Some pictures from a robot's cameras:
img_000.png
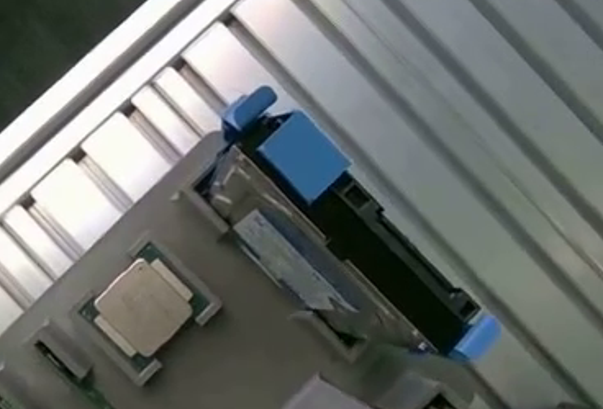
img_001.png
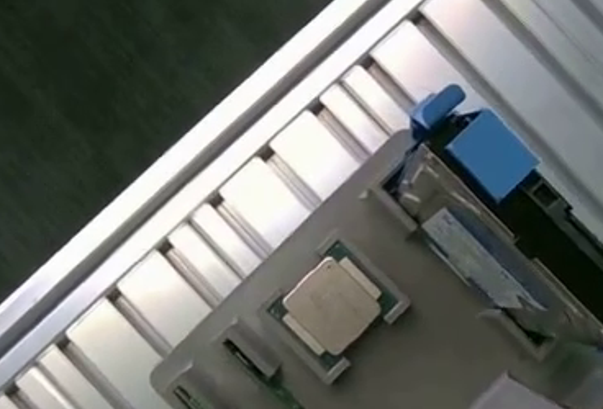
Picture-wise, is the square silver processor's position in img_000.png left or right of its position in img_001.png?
left
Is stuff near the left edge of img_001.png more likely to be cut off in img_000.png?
yes
